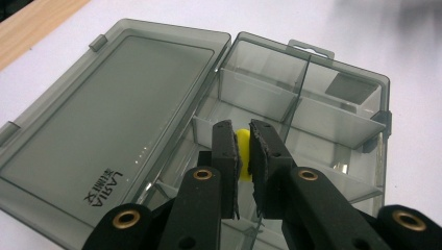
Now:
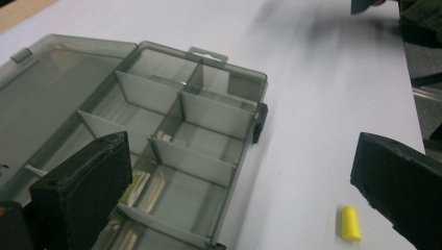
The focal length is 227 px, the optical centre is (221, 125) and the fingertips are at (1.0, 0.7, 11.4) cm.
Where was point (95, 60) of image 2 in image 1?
[176, 50]
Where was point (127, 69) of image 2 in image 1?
[225, 64]
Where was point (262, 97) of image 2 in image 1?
[386, 104]
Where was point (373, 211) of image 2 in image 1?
out of view
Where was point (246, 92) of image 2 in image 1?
[351, 93]
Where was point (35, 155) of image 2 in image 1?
[155, 165]
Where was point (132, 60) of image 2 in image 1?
[228, 54]
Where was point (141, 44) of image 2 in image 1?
[238, 35]
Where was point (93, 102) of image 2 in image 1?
[199, 104]
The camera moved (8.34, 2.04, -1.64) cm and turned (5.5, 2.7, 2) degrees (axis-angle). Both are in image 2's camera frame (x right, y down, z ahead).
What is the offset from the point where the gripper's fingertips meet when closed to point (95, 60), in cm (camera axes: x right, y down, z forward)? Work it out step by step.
In image 1: (176, 50)
Lens distortion: small
With the camera's turn undone = (176, 50) rotated by (-5.5, -2.7, -2) degrees = (164, 75)
Shift in x = 164 - 95 = 69 px
Pixels from centre = 164 - 221 = -57 px
Depth = (focal length * move right - pixels from centre * move ahead) / shift = (227 * 8.34 - (-57) * (-1.64)) / 69 = (1893.18 - 93.48) / 69 = 1799.7 / 69 = 26.1 cm
Right of the camera = (x - centre x) * depth / focal length = (95 - 221) * 26.1 / 227 = -14.5 cm
Down from the camera = (y - centre y) * depth / focal length = (60 - 125) * 26.1 / 227 = -7.5 cm
Offset = (right, down, depth) - fingertips = (-14.5, -7.5, 26.1) - (1.0, 0.7, 11.4) = (-15.5, -8.2, 14.7) cm
Between the fingers? no
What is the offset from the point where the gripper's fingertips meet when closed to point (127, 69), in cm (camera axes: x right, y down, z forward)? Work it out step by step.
In image 1: (225, 64)
Lens distortion: small
With the camera's turn undone = (225, 64) rotated by (-5.5, -2.7, -2) degrees = (213, 87)
Shift in x = 213 - 127 = 86 px
Pixels from centre = 213 - 221 = -8 px
Depth = (focal length * move right - pixels from centre * move ahead) / shift = (227 * 8.34 - (-8) * (-1.64)) / 86 = (1893.18 - 13.12) / 86 = 1880.06 / 86 = 21.9 cm
Right of the camera = (x - centre x) * depth / focal length = (127 - 221) * 21.9 / 227 = -9.1 cm
Down from the camera = (y - centre y) * depth / focal length = (69 - 125) * 21.9 / 227 = -5.4 cm
Offset = (right, down, depth) - fingertips = (-9.1, -5.4, 21.9) - (1.0, 0.7, 11.4) = (-10.1, -6.1, 10.5) cm
Between the fingers? no
